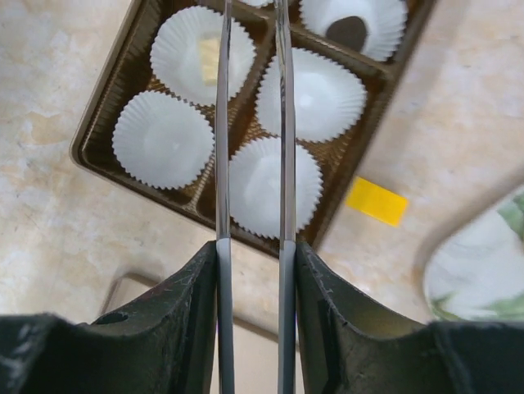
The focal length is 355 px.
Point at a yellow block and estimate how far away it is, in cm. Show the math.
Position in the image: (377, 201)
Edges: (370, 215), (383, 187)
Size in the image = √((383 − 370)² + (215 − 187)²) = 31 px
Actual size ≈ 2.5 cm
Distance from the camera = focal length × actual size / size in the image = 355 × 2.5 / 31 = 28.6 cm
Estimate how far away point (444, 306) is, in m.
0.301
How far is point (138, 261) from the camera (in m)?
0.316
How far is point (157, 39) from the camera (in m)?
0.286
